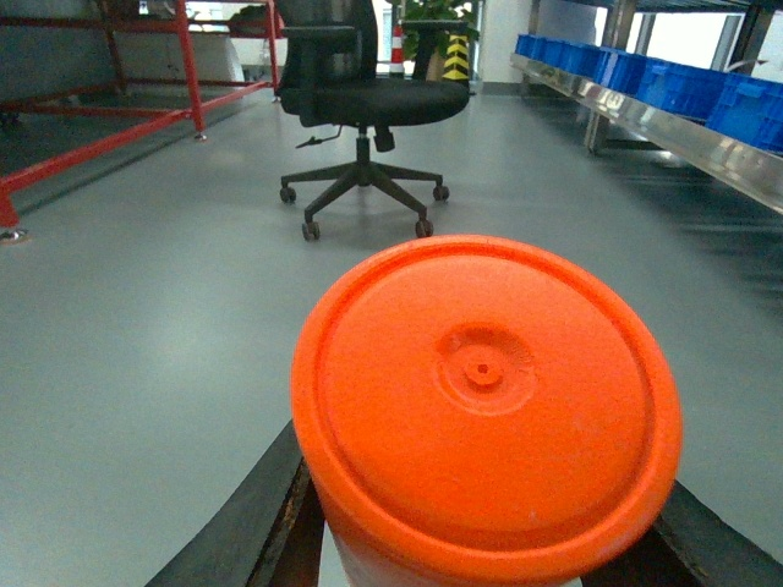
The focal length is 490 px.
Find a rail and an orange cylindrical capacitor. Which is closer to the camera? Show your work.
Rail: pixel (671, 125), depth ≈ 155.6 cm
Orange cylindrical capacitor: pixel (485, 404), depth ≈ 6.3 cm
Comparison: 6.3 < 155.6
Closer to the camera: orange cylindrical capacitor
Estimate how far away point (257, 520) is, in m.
0.066
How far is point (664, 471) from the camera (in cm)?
6.1
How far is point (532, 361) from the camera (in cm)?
6.4
